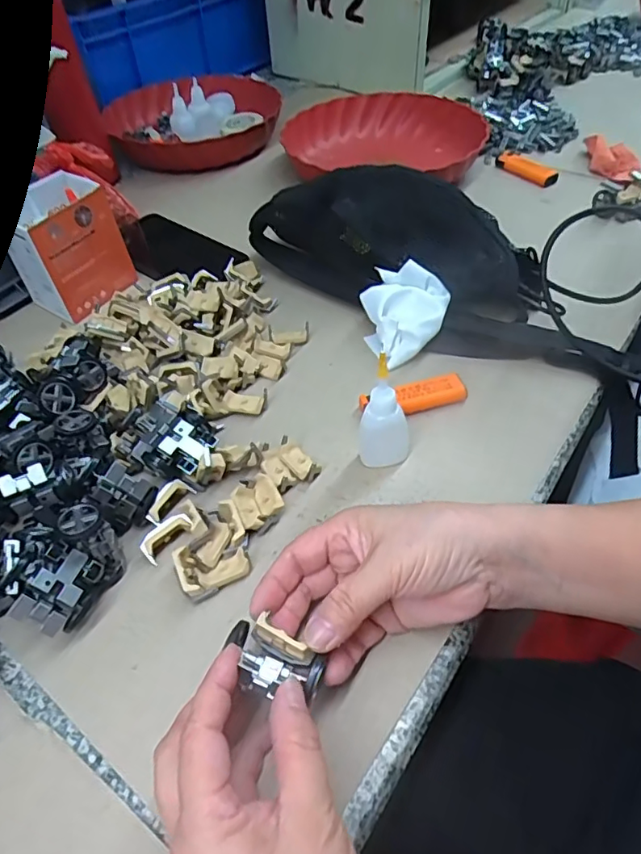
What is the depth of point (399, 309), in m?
0.433
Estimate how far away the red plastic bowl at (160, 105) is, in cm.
78.3
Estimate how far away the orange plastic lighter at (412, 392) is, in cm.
42.1
